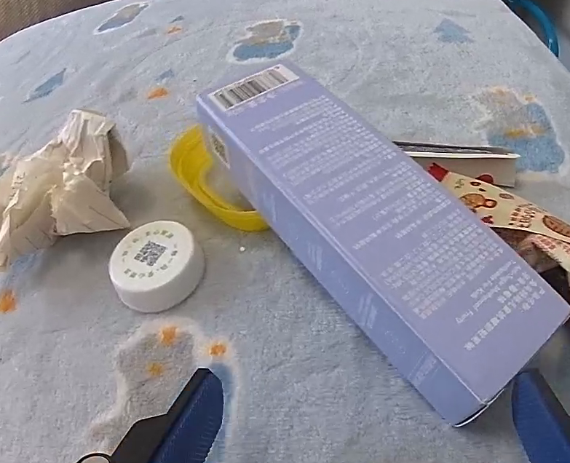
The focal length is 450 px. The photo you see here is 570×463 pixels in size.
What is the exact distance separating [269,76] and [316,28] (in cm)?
19.7

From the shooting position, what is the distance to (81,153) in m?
0.193

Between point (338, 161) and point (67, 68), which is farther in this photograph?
point (67, 68)

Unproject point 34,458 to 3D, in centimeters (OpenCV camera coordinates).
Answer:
(-9.6, 7.8, 13.0)

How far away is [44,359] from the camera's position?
0.522 ft

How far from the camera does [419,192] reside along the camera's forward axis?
0.444ft

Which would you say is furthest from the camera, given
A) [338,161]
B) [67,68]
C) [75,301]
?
[67,68]

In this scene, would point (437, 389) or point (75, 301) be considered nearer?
point (437, 389)

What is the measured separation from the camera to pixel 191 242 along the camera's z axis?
0.175 m

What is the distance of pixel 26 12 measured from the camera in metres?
0.769

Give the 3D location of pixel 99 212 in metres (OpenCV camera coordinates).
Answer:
(-0.083, -0.009, 0.187)

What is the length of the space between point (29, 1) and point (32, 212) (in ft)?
2.946

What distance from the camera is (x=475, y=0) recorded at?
0.382 meters

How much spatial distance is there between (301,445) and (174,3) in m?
0.473

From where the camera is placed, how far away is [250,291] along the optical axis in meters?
0.169

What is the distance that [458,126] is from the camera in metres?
0.227

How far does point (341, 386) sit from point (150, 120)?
0.671ft

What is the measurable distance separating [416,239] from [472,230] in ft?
0.060

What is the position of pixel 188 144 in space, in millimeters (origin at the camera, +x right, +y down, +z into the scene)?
(-48, -42, 212)

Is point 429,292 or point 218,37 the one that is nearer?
point 429,292

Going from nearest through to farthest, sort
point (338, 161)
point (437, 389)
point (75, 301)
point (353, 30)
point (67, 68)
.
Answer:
1. point (437, 389)
2. point (338, 161)
3. point (75, 301)
4. point (353, 30)
5. point (67, 68)

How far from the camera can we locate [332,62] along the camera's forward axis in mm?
292

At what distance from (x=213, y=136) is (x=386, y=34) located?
0.711ft
